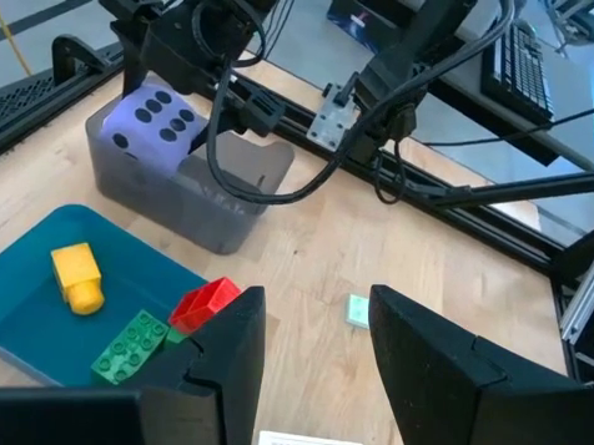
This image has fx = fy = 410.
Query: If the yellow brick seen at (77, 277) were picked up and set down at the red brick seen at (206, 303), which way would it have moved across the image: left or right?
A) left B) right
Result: B
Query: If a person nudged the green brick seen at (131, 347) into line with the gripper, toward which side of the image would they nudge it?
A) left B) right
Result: B
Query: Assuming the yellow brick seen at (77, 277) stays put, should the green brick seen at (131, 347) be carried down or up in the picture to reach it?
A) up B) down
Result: A
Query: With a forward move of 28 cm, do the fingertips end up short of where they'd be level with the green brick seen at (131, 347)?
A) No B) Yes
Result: A
